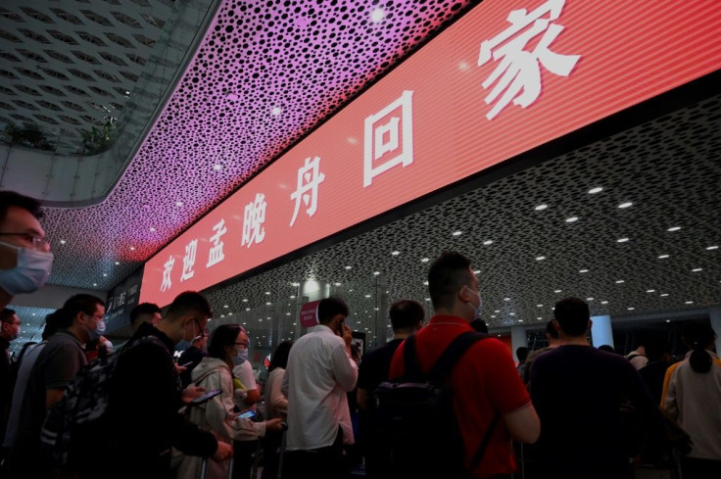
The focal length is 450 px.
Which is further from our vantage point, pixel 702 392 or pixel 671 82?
pixel 702 392

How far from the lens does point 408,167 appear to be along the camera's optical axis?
4020 mm

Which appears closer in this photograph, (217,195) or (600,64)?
(600,64)

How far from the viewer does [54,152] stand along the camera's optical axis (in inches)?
349

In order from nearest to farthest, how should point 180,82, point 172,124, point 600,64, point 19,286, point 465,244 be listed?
point 19,286
point 600,64
point 180,82
point 172,124
point 465,244

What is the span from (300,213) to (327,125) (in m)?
1.12

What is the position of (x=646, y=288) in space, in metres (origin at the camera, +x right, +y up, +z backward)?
(7.21, -1.24, -11.30)

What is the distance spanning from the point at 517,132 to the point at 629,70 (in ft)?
2.44

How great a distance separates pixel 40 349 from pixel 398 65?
3807 millimetres

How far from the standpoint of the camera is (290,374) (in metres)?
2.92

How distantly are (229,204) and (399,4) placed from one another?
15.9 ft

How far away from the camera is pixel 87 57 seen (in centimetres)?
787

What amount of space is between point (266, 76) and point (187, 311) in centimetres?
353

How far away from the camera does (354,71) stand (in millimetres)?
4793

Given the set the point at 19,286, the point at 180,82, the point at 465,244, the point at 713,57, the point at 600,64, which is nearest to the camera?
the point at 19,286

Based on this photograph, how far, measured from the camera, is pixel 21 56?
7777 mm

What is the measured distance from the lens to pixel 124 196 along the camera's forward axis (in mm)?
8305

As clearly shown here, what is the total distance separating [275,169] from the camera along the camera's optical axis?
6.42m

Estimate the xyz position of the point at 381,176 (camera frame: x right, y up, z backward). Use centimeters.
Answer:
(20, 61, -435)

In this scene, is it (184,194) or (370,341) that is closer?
(370,341)

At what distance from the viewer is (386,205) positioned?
4227 millimetres

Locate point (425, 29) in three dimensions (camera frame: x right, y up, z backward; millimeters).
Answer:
(613, 1974, -4215)

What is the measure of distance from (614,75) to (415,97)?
1.78m
